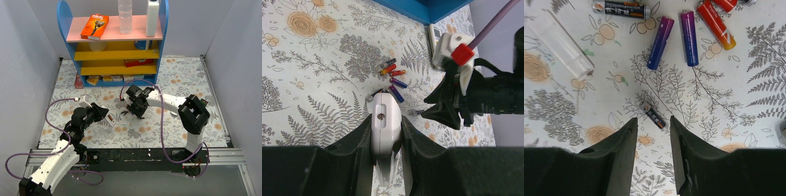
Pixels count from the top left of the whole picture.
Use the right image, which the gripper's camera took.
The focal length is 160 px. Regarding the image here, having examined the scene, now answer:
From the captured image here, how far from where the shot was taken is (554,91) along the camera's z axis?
165 mm

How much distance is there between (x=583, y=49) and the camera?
0.141m

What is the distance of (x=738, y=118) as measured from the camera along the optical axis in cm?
18.4

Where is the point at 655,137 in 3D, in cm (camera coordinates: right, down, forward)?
(0.1, 4.7, 20.1)

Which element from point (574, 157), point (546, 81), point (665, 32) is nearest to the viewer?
point (574, 157)

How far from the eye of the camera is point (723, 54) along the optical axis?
0.469ft

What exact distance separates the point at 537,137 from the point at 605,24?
171 millimetres

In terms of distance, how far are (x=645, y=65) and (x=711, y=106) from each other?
8.4cm

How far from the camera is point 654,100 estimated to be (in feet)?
0.559

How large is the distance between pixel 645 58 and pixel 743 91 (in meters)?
0.106

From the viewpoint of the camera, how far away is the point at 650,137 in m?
0.202

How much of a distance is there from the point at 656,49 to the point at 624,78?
45 millimetres

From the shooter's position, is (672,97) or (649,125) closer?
(672,97)

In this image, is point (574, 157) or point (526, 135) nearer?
point (574, 157)

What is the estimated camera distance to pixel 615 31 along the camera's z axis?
13.2cm

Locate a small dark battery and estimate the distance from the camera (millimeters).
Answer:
[653,115], 171 millimeters

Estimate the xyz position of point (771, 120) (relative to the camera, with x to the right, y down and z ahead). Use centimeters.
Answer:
(13.6, 2.4, 18.6)

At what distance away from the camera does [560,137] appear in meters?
0.202
